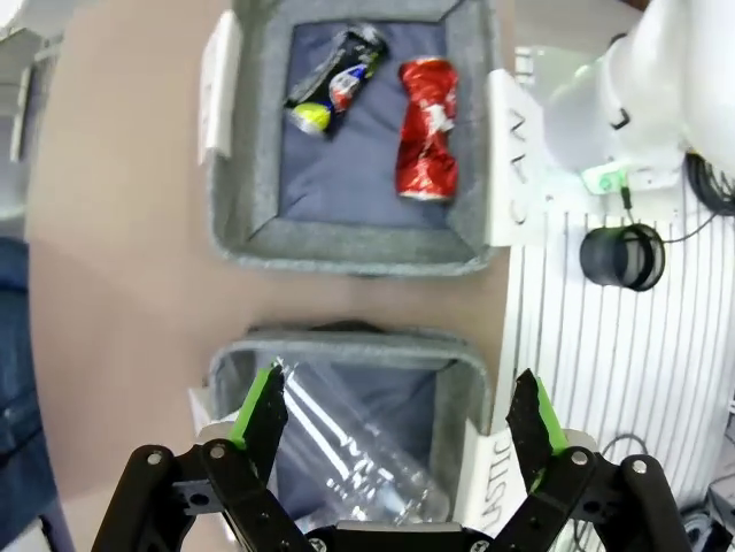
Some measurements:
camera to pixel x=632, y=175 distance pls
45.8 centimetres.
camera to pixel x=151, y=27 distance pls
40.3 centimetres.
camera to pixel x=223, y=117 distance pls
30.7 centimetres.
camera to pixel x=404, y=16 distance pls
36.7 centimetres.
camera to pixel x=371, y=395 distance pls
40.5 centimetres.
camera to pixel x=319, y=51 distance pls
38.3 centimetres.
